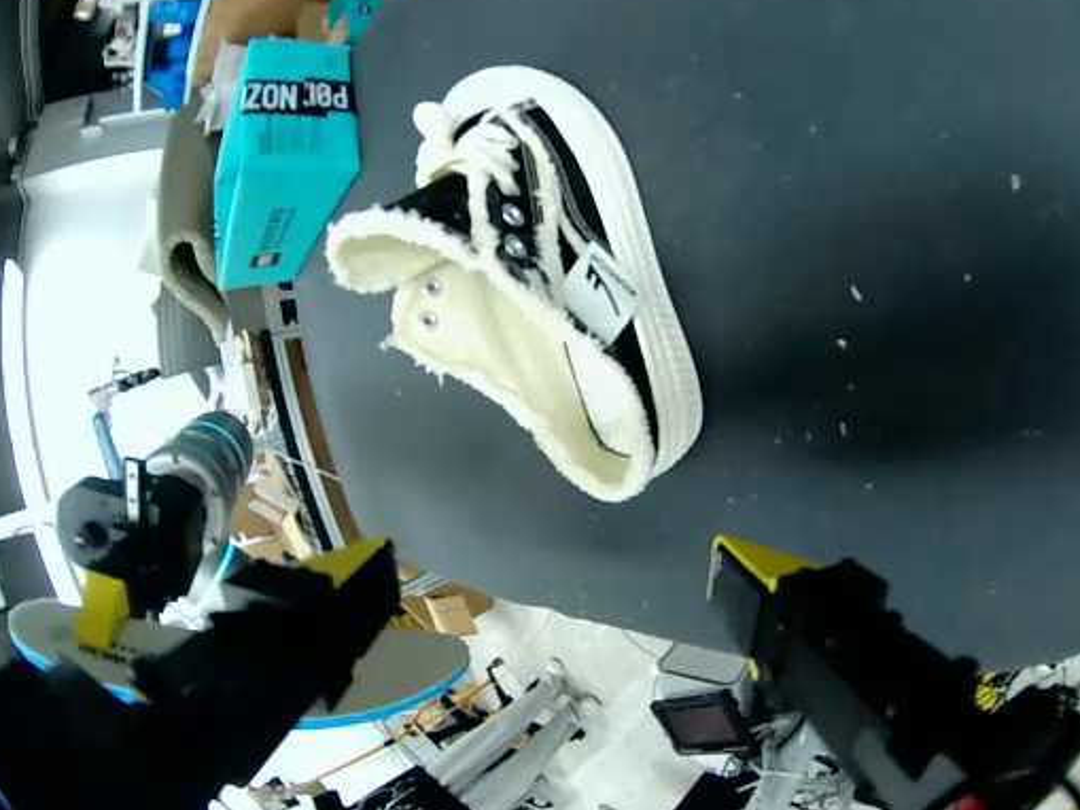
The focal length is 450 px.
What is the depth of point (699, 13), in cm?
16.6
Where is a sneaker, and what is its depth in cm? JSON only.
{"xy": [516, 266], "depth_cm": 16.5}
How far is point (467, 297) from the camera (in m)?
0.232
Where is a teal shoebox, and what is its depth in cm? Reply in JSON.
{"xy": [287, 172], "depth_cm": 38.3}
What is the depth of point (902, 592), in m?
0.150
